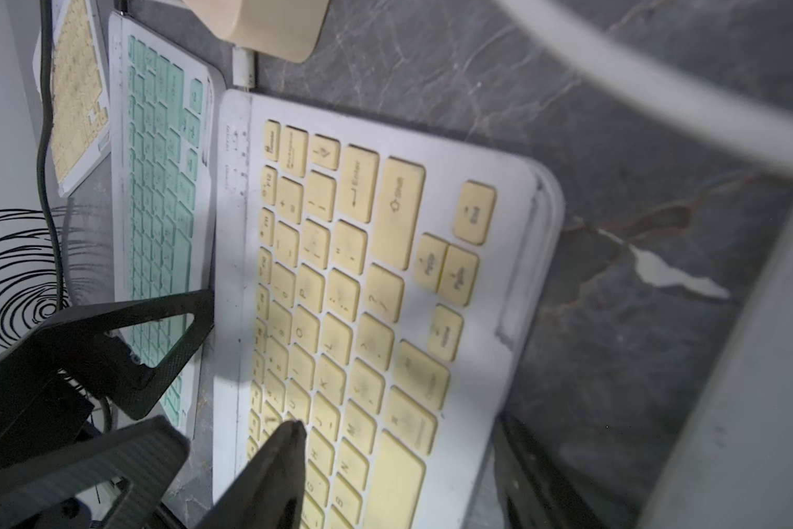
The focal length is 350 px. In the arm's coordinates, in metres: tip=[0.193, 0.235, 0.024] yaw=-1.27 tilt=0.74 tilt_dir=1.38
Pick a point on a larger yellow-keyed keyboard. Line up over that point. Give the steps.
Larger yellow-keyed keyboard: pixel (384, 265)
Where the gripper would land: (430, 411)
Gap right in the image ≈ -0.017 m
Gap up in the image ≈ 0.040 m
Image right, in the arm's axes = (cos(yaw), sin(yaw)) = (cos(-1.27), sin(-1.27)) = (0.296, -0.955)
Image up, in the arm's axes = (-sin(yaw), cos(yaw)) = (0.955, 0.296)
Move = gap right × image right + gap up × image up = -0.017 × (0.296, -0.955) + 0.040 × (0.955, 0.296) = (0.033, 0.028) m
Goal = tip + move = (0.193, 0.235) + (0.033, 0.028) = (0.226, 0.263) m
Length of the move = √(0.033² + 0.028²) = 0.043 m
Lined up before moving (within 0.02 m)? 0.043 ≥ 0.02, so no
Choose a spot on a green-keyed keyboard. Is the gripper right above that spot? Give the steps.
Green-keyed keyboard: pixel (168, 89)
Where the gripper would land: (430, 411)
Gap right in the image ≈ -0.167 m
Gap up in the image ≈ 0.109 m
Image right, in the arm's axes = (cos(yaw), sin(yaw)) = (cos(-1.27), sin(-1.27)) = (0.296, -0.955)
Image up, in the arm's axes = (-sin(yaw), cos(yaw)) = (0.955, 0.296)
Move = gap right × image right + gap up × image up = -0.167 × (0.296, -0.955) + 0.109 × (0.955, 0.296) = (0.055, 0.192) m
Goal = tip + move = (0.193, 0.235) + (0.055, 0.192) = (0.248, 0.427) m
Length of the move = √(0.055² + 0.192²) = 0.200 m
Lined up (within 0.02 m)? 0.200 ≥ 0.02, so no
